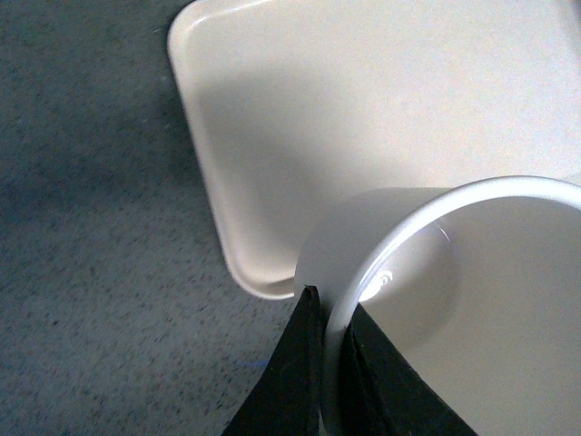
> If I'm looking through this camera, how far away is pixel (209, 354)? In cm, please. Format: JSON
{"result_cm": 23.5}
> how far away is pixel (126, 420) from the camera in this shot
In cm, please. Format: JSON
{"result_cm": 22.7}
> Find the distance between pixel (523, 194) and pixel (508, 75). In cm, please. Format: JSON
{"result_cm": 24.2}
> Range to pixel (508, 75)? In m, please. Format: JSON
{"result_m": 0.268}
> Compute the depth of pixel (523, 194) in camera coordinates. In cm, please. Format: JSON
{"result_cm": 8.0}
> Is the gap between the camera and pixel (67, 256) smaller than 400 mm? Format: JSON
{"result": true}
